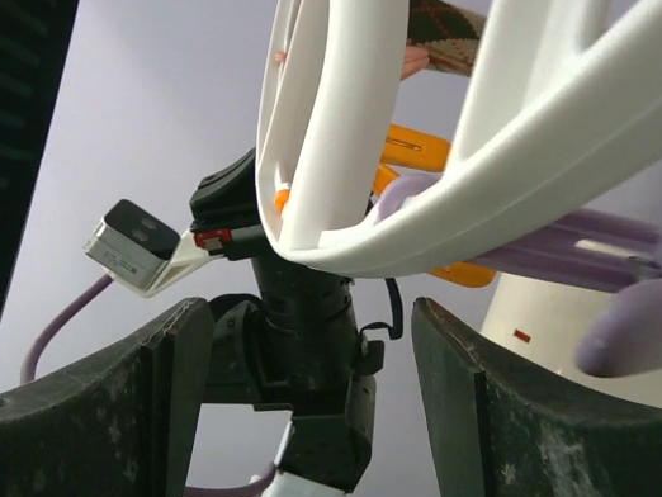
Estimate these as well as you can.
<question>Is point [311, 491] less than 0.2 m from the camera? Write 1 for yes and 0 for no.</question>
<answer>0</answer>
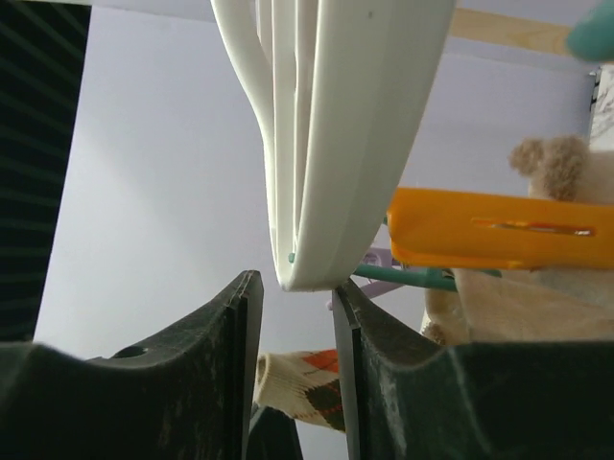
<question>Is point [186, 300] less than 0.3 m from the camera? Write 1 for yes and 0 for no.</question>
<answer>0</answer>
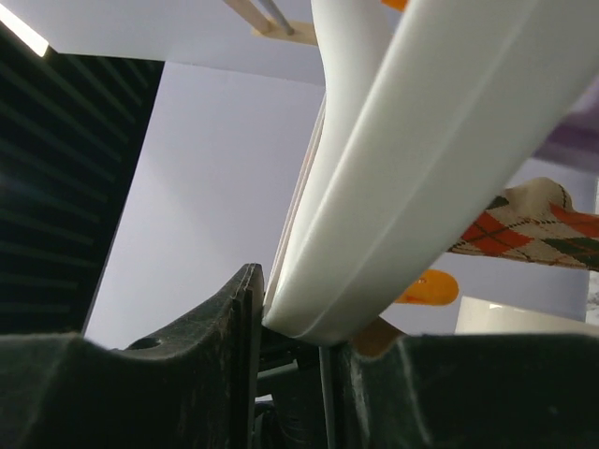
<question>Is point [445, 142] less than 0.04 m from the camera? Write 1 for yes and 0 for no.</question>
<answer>0</answer>
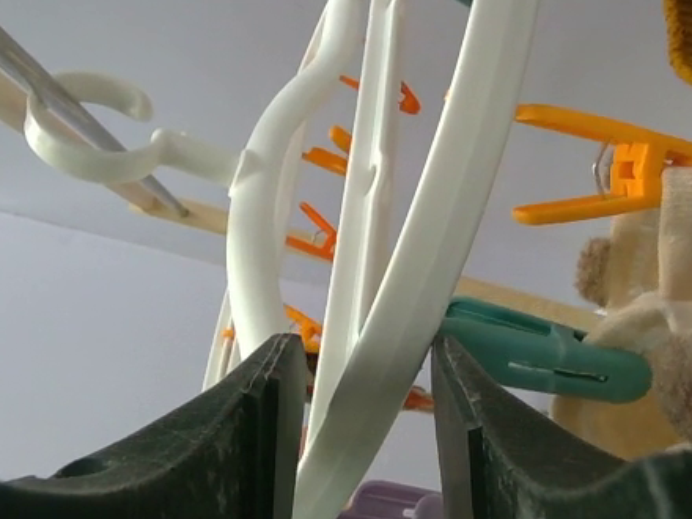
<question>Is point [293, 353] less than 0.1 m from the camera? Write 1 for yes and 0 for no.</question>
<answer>0</answer>
